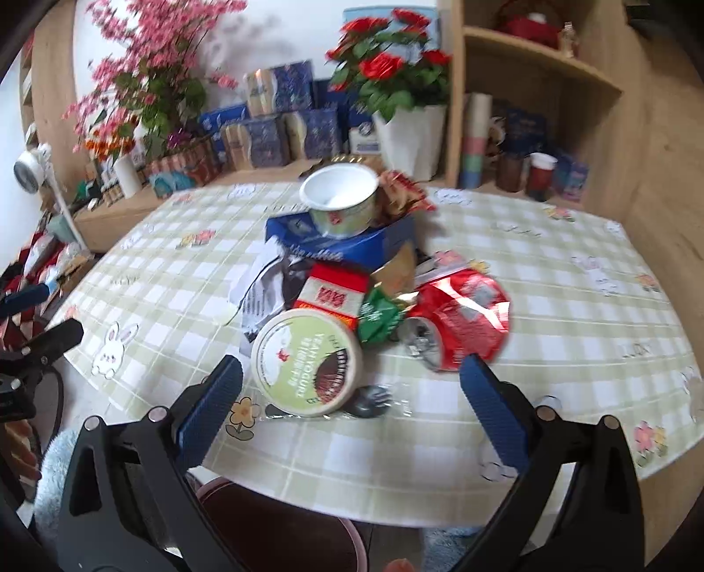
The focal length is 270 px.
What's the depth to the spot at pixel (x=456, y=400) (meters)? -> ~0.206 m
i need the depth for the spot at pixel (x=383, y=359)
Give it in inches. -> ~9.6 in
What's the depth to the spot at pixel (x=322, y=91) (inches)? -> ~26.5 in
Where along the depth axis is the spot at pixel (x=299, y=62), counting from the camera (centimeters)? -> ~56.4 cm
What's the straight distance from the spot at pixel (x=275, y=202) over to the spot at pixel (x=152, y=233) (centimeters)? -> ~30.3 cm
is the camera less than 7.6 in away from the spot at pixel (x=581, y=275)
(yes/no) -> no
